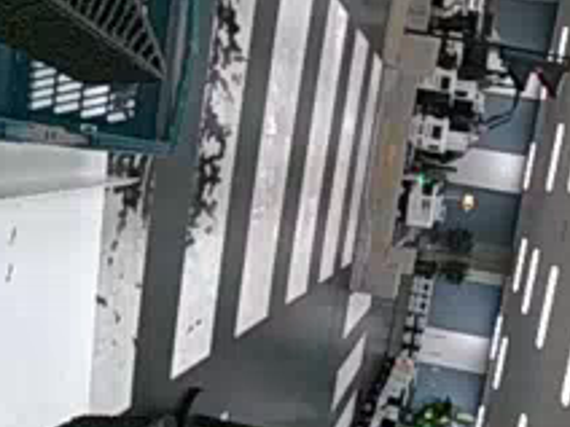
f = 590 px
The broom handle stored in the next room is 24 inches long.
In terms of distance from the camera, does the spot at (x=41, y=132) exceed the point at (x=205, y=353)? no
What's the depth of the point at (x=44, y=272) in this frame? 0.65 metres
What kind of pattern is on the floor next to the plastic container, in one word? Stripes
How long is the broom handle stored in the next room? The broom handle is 24 inches long.
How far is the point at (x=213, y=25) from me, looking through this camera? 2.53 metres
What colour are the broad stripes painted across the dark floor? White
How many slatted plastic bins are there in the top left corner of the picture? There is one slatted plastic bin in the top left corner.
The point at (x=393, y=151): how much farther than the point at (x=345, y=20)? 2.49 metres
